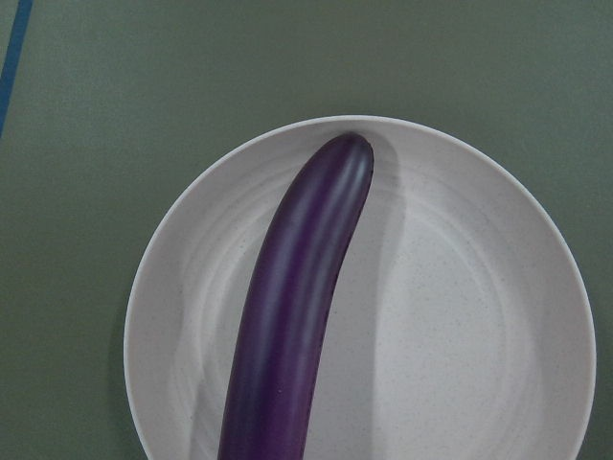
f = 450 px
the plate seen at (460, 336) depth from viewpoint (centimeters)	23.5
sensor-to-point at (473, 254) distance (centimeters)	24.0
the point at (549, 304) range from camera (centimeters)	22.2
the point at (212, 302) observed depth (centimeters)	25.0
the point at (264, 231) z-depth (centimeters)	25.3
